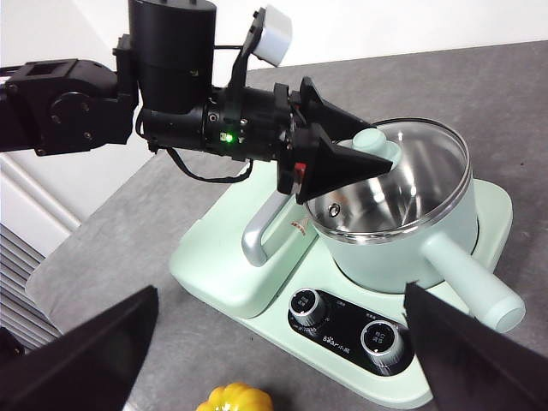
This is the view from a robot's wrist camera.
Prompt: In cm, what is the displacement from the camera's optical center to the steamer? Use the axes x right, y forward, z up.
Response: (9.9, 31.5, -3.0)

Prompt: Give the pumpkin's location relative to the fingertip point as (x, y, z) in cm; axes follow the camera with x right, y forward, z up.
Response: (-4.4, 25.2, -15.9)

